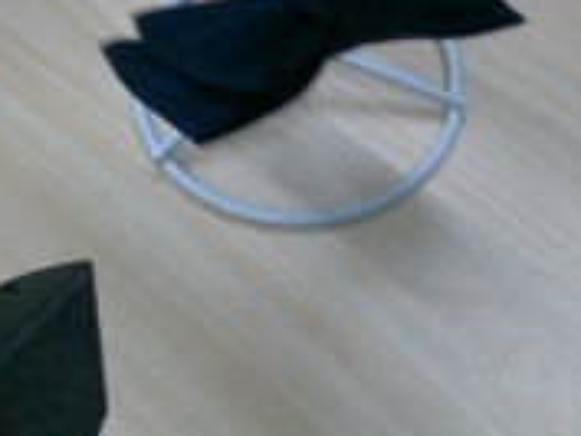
Which is farther from the spot the photo was taken from, pixel <507, 362> or pixel <83, 73>? Answer: pixel <83, 73>
depth of pixel <457, 175>
Use centimeters. Leave out the unit. Answer: 27.9
What depth would a depth sensor at the camera report for pixel <192, 27> (centimeters)? Leave out the unit. Answer: 20.7
What is the distance between pixel <457, 175> and pixel <385, 319>, measured point to point (centimeters)? Leave out the unit. Answer: 6.7
depth from camera for pixel <467, 411>
Use centimeters. Leave out the unit. Answer: 24.0
How much distance separates the camera from pixel <385, 319> (centimeters)? Leave out the unit. Answer: 25.5
Depth to pixel <77, 119>, please. Use centimeters. Leave out the unit. Answer: 29.5
Quick check: how far is pixel <192, 27> from pixel <507, 362> (centimeters)? Leave out the unit. Answer: 15.3
